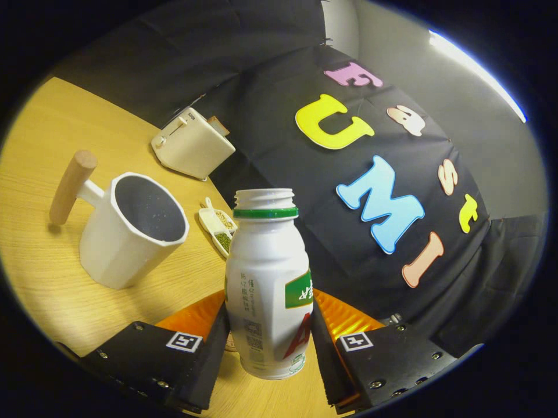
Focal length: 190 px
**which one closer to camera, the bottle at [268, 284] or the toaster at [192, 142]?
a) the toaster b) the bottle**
b) the bottle

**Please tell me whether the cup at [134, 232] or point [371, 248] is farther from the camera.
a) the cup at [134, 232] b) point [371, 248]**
b) point [371, 248]

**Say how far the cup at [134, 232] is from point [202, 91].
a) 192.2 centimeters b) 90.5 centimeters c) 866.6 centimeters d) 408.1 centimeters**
b) 90.5 centimeters

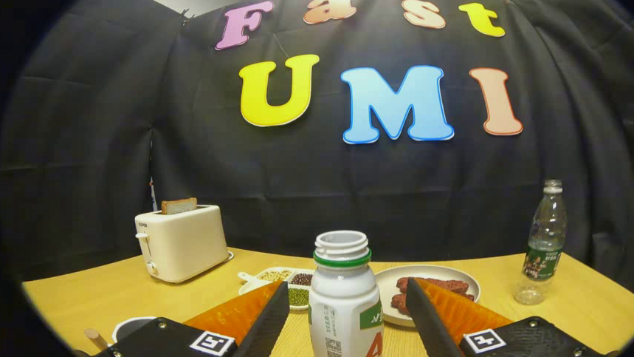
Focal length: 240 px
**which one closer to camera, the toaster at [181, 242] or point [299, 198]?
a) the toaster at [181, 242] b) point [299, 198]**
a) the toaster at [181, 242]

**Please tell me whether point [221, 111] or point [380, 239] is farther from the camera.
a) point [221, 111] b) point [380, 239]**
a) point [221, 111]

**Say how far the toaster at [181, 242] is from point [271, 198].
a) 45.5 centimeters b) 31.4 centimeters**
b) 31.4 centimeters

